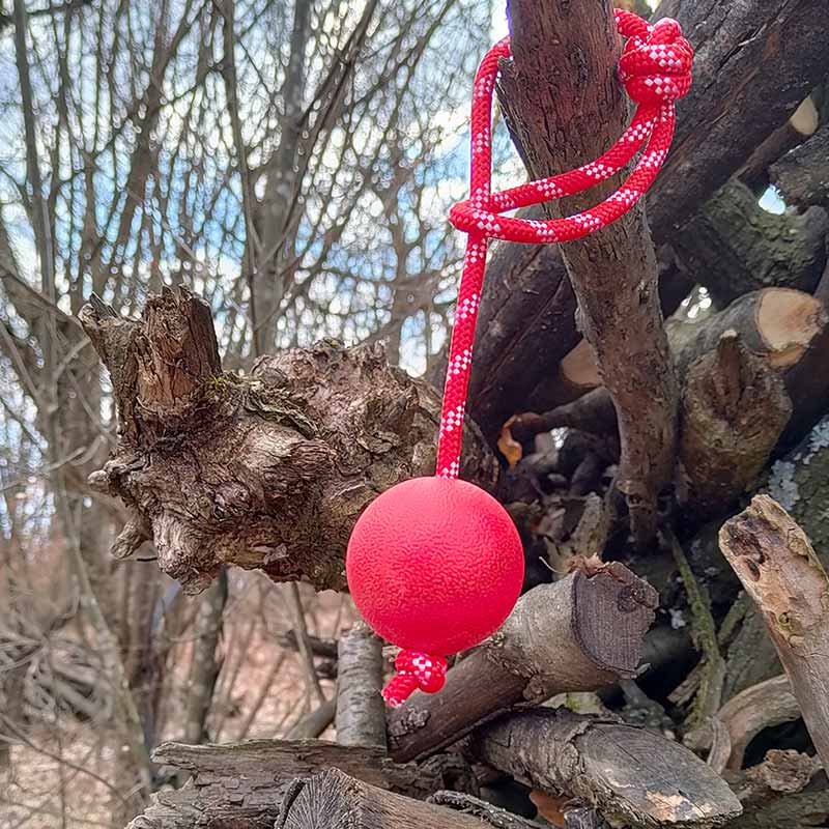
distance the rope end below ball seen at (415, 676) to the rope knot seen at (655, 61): 24.0 cm.
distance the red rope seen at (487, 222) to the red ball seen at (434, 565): 12.6 cm.
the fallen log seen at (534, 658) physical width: 4.1 cm.
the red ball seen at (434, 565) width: 6.0 cm.
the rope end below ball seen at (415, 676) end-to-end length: 2.6 cm.
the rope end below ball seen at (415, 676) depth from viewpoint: 40.0 cm.
